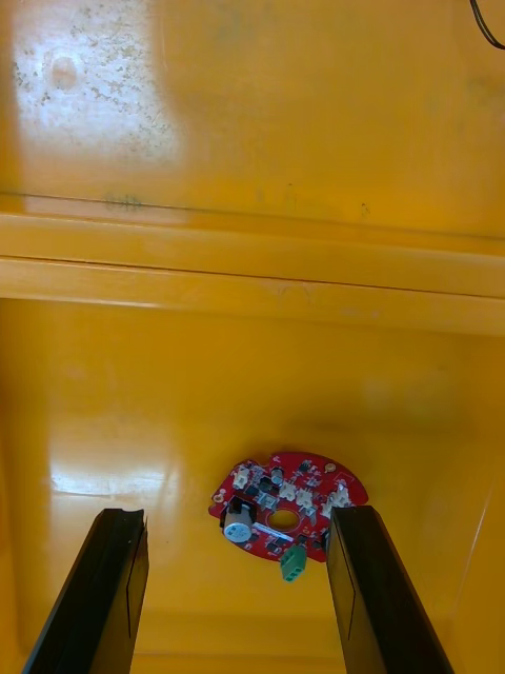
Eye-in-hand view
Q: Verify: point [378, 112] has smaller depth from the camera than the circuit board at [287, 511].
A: Yes
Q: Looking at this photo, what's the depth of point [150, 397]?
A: 9.2 in
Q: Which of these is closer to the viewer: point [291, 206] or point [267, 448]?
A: Point [291, 206]
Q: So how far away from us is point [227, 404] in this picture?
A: 9.3 in
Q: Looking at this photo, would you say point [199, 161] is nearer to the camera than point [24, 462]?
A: Yes
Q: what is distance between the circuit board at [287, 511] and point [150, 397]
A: 4.3 in
